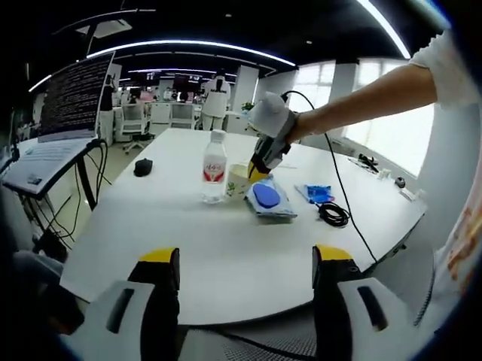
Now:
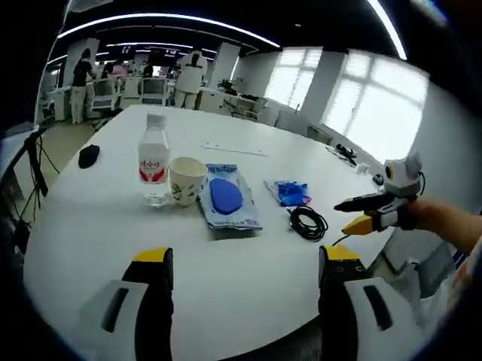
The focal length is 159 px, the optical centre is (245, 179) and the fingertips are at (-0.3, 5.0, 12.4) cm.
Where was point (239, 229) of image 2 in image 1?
[279, 216]
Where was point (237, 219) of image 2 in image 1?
[278, 210]
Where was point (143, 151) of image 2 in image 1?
[208, 158]
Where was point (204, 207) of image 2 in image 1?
[252, 202]
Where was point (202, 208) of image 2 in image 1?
[250, 203]
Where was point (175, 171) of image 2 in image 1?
[233, 173]
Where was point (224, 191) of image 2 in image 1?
[265, 192]
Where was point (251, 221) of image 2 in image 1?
[288, 211]
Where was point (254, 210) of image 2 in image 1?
[290, 205]
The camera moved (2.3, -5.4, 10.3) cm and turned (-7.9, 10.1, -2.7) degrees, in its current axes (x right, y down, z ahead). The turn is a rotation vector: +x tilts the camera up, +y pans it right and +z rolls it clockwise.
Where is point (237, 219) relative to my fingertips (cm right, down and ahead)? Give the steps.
Match in image 1: (278, 210)
Lens distortion: small
Corrected for the turn = (278, 210) rotated by (7.9, -10.1, 2.7) degrees = (248, 188)
Shift in y = 188 - 219 = -31 px
Pixels from centre = 188 - 179 = 9 px
Depth = (focal length × move down - pixels from centre × move ahead) / shift = (159 × (-5.4) - 9 × 10.3) / (-31) = (-858.6 - 92.7) / (-31) = -951.3 / (-31) = 30.7 cm
Right of the camera ≈ -1.7 cm
Down from the camera ≈ 7.9 cm
From the fingertips = (right, down, depth) - fingertips = (-1.7, 7.9, 30.7) - (-0.3, 5.0, 12.4) = (-1.4, 2.9, 18.3) cm
Is that point where the fingertips would close? no
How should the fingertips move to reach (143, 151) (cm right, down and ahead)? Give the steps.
Match in image 1: (208, 158)
Lens distortion: too large to triangulate
Estimated depth ≈ 20.2 cm
Right of the camera ≈ -15.5 cm
Down from the camera ≈ -4.2 cm
From the fingertips = (right, down, depth) - fingertips = (-15.5, -4.2, 20.2) - (-0.3, 5.0, 12.4) = (-15.2, -9.2, 7.8) cm
Is that point where the fingertips would close? no
